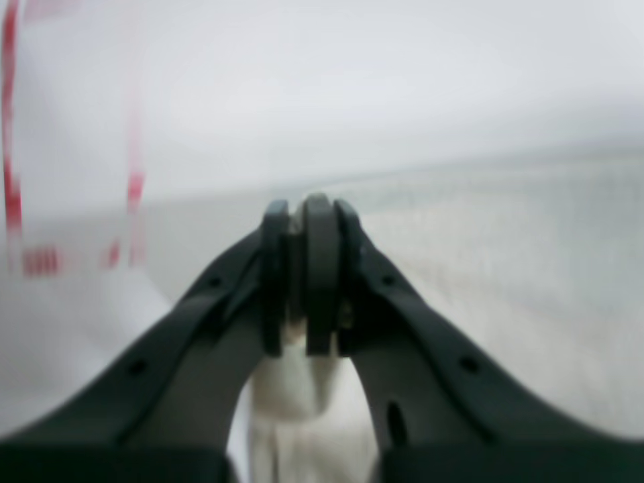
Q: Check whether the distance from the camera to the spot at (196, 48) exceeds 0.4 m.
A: No
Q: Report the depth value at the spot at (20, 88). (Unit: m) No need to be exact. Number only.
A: 0.23
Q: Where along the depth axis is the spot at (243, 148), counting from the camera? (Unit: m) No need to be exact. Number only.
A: 0.21
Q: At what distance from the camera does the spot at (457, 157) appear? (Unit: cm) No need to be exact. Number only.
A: 20
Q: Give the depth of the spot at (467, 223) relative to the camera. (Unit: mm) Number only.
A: 194
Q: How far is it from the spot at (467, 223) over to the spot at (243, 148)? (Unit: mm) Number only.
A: 132
